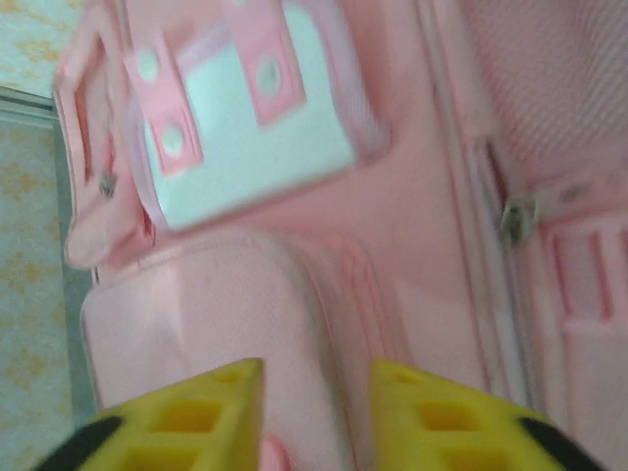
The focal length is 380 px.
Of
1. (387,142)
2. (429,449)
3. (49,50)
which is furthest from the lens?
(49,50)

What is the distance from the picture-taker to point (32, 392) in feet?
1.86

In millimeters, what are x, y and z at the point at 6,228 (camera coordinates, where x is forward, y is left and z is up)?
(571, 469, 6)

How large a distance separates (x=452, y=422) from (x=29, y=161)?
0.74 m

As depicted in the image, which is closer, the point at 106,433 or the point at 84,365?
the point at 106,433

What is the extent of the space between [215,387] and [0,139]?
70.7 cm

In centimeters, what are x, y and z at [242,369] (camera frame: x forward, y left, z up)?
(8.3, 1.6, -3.0)

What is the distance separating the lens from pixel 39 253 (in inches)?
23.54

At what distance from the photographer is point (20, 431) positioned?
1.803ft

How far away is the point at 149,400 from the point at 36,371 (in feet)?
2.17

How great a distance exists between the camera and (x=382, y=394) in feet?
0.24

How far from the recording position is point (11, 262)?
56.9 centimetres

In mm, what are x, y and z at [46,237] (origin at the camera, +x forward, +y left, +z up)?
(608, 434, -9)

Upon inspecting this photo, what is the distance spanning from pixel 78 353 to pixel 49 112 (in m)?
0.39

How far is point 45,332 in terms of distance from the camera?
58.8cm

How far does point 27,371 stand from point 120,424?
2.184ft

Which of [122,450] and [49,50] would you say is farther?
[49,50]

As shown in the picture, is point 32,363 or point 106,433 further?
point 32,363

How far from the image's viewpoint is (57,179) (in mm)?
569

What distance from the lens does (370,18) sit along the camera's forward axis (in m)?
0.14

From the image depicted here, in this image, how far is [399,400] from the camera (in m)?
0.07

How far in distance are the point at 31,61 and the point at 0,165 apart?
0.561 feet

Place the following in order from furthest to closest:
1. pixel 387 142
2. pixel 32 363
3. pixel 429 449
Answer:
pixel 32 363 → pixel 387 142 → pixel 429 449
